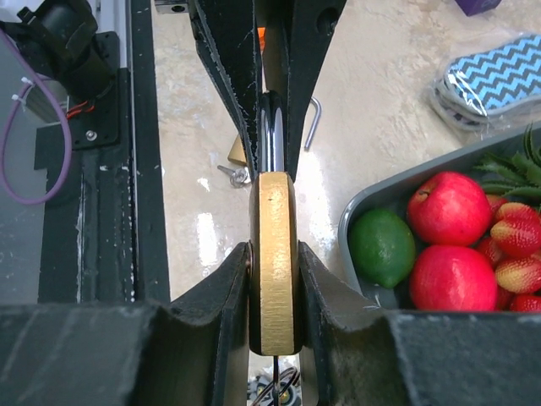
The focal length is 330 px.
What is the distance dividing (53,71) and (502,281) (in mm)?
523

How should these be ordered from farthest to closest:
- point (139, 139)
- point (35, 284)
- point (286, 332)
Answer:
point (139, 139)
point (35, 284)
point (286, 332)

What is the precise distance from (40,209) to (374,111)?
17.67 inches

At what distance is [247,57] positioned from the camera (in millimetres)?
115

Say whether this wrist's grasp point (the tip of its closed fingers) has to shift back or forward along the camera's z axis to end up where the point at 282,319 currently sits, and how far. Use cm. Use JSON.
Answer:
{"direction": "back", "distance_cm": 6.2}

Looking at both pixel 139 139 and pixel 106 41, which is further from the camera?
pixel 106 41

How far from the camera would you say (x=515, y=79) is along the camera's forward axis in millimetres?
381

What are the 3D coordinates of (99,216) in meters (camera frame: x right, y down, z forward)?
(-0.222, 0.010, 0.412)

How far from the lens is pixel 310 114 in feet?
1.47

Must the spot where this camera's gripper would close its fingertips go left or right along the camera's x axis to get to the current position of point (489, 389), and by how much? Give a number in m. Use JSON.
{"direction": "right", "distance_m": 0.020}

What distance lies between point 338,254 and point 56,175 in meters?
0.37

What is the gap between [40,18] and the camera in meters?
0.34

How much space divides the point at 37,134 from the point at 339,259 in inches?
17.26

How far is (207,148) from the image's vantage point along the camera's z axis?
44.0cm

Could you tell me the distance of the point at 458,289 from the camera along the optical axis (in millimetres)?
289

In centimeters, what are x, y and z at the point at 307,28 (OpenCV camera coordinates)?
(1.0, -6.1, 11.1)

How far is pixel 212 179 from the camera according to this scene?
42.4 cm

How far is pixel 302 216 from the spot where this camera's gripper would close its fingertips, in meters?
0.25

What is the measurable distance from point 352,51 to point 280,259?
47.0 centimetres

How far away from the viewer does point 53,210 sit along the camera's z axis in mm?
414

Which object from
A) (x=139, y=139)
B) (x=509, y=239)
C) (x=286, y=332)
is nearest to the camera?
(x=286, y=332)

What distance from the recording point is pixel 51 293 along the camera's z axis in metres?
0.38

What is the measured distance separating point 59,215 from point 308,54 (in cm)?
41.2

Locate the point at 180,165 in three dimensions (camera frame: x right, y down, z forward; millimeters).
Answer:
(-126, -56, 434)

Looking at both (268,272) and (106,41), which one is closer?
(268,272)

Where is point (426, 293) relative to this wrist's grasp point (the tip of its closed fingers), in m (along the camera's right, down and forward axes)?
(0.139, 0.061, 0.155)
